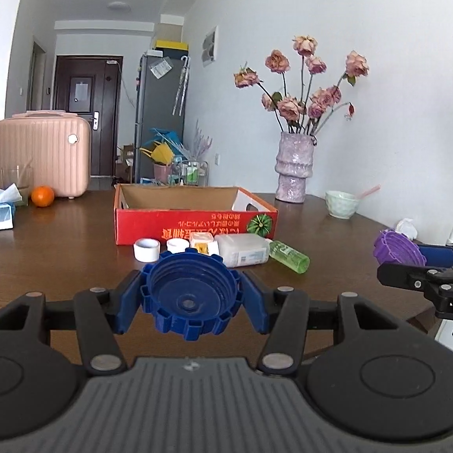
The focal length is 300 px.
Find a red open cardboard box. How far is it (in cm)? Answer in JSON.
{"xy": [195, 223], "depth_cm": 55.3}
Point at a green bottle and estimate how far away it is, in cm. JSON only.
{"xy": [289, 256], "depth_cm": 48.6}
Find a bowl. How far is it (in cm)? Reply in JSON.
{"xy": [342, 204], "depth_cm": 80.7}
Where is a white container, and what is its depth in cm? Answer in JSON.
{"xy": [242, 249], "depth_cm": 47.9}
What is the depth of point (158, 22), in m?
3.786
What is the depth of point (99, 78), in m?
4.524
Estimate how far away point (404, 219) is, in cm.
66.9
